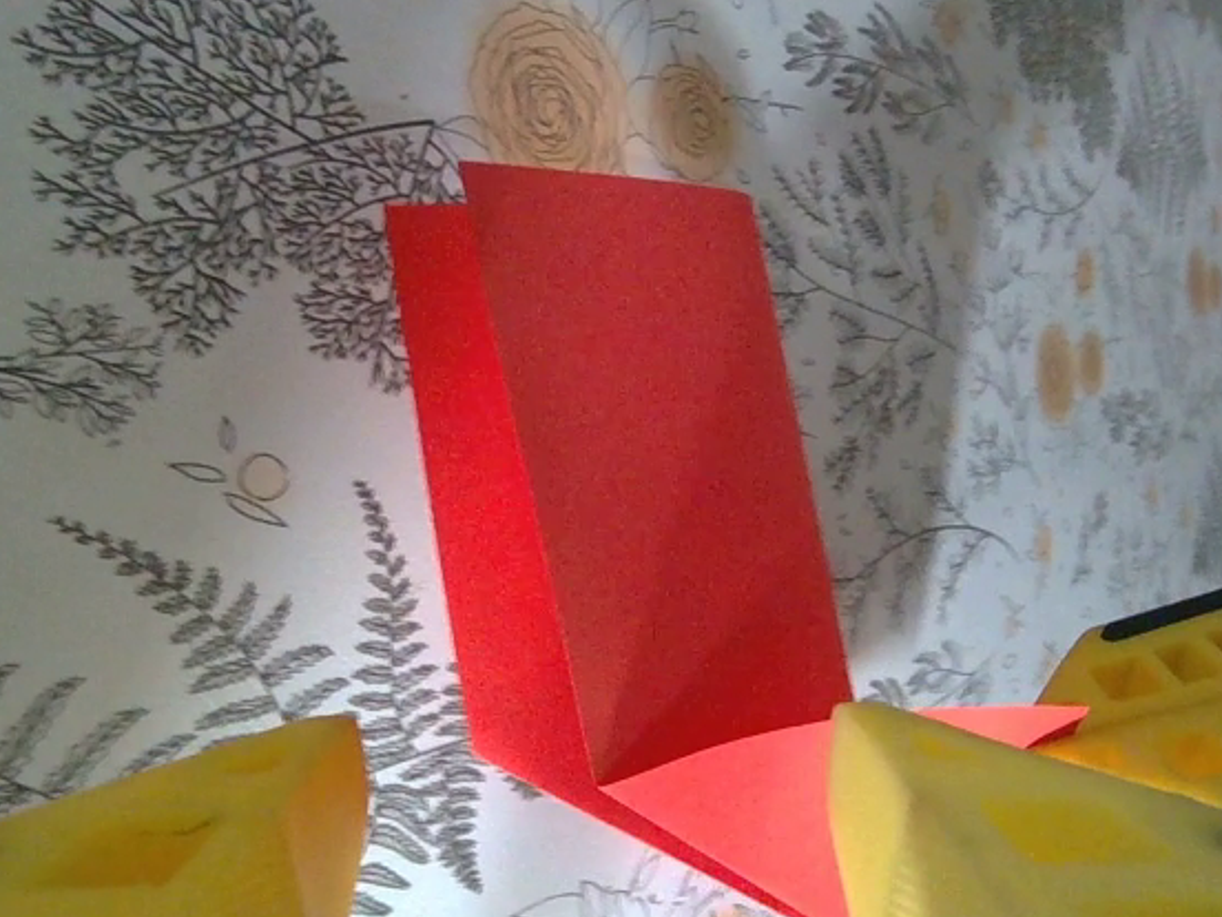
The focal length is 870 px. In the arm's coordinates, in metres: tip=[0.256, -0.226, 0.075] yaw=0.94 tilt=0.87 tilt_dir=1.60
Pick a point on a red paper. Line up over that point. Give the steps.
Red paper: at (649, 652)
Spot straight below the gripper: (337, 666)
Error right in the image: about 0.038 m
Error up in the image: about 0.001 m
Image right, in the arm's axes = (cos(yaw), sin(yaw)) = (cos(0.94), sin(0.94)) = (0.590, 0.808)
Image up, in the arm's axes = (-sin(yaw), cos(yaw)) = (-0.808, 0.590)
Move = error right * image right + error up * image up = 0.038 * (0.590, 0.808) + 0.001 * (-0.808, 0.590) = (0.022, 0.031) m
New position = tip + move = (0.256, -0.226) + (0.022, 0.031) = (0.278, -0.195) m
Length of the move = sqrt(0.022^2 + 0.031^2) = 0.038 m
Lined up before the move (within 0.02 m)? 0.038 >= 0.02, so no
